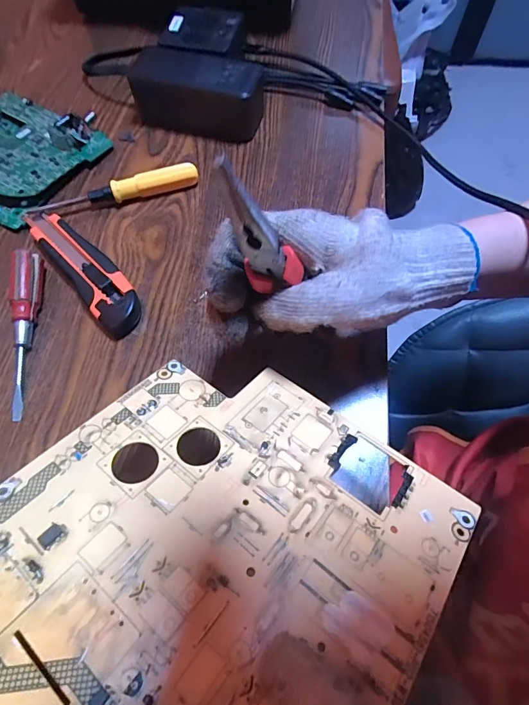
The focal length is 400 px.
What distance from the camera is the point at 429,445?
1.538 feet

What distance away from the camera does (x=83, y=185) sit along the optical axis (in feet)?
1.30

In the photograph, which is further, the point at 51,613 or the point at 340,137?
the point at 340,137

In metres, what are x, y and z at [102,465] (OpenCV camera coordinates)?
(-0.084, 0.059, 0.207)

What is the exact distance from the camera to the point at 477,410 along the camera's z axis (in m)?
0.60

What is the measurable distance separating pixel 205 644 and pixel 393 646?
0.256 feet

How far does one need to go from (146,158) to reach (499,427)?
477mm

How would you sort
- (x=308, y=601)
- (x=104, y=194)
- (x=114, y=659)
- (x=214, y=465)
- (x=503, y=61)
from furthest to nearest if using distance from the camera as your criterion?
(x=503, y=61) > (x=104, y=194) > (x=214, y=465) > (x=308, y=601) > (x=114, y=659)

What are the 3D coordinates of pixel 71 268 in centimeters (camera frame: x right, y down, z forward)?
(-16.3, -7.1, 33.7)

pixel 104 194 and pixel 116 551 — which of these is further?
pixel 104 194

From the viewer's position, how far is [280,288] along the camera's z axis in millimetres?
223

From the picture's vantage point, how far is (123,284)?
329 millimetres

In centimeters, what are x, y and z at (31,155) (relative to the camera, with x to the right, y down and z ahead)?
(-23.0, -19.5, 39.4)

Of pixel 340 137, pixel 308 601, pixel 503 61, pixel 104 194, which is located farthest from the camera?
pixel 503 61

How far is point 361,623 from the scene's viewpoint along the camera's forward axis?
0.17 meters

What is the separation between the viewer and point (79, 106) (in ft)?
1.48

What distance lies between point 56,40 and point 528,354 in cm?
72.7

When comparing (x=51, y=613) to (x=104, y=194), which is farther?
(x=104, y=194)

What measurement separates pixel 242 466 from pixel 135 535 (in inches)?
2.42

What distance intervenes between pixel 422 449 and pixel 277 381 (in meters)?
0.29

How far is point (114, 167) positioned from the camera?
0.41 m

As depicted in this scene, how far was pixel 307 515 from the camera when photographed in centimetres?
20.1

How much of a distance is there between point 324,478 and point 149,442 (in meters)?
0.10
